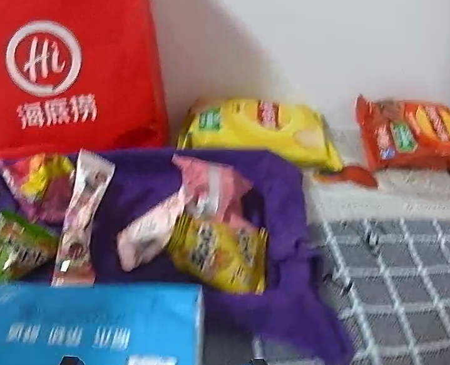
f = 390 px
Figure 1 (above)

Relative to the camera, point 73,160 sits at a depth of four hundred six millimetres.
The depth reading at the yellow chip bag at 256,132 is four hundred forty-seven millimetres.
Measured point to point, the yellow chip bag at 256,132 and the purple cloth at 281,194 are one hundred eleven millimetres apart.
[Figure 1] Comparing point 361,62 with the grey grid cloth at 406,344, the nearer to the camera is the grey grid cloth at 406,344.
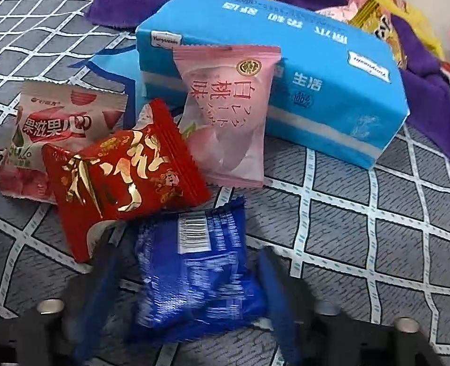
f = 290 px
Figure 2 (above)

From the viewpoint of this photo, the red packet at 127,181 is one hundred fifteen millimetres away.
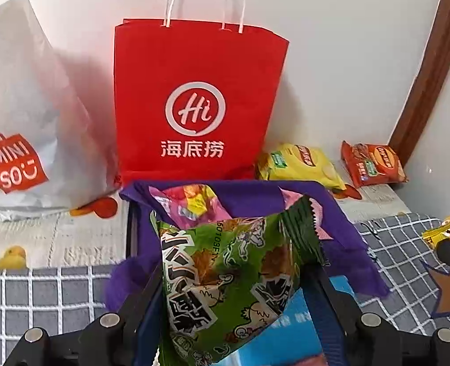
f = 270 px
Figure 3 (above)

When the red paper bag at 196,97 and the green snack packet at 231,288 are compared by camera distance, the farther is the red paper bag.
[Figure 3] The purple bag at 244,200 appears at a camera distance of four hundred fifty-three millimetres.
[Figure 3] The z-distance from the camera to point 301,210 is one hundred millimetres.
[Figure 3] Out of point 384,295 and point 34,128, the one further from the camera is point 384,295.
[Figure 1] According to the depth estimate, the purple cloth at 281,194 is three hundred sixty-two millimetres from the camera.
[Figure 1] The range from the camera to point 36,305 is two hundred ten millimetres.
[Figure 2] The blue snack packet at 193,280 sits one hundred three millimetres from the camera.
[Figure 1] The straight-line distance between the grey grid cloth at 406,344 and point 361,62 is three hundred eighty-seven millimetres.
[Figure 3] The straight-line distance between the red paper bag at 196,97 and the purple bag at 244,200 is one hundred eighty-seven millimetres.
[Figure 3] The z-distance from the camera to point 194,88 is three hundred forty-nine millimetres.
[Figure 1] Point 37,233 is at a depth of two hundred ninety-six millimetres.
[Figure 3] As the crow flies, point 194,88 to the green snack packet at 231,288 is three hundred seven millimetres.
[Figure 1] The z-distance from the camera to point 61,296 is two hundred eighteen millimetres.
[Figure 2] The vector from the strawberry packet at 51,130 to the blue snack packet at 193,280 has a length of one hundred two millimetres.
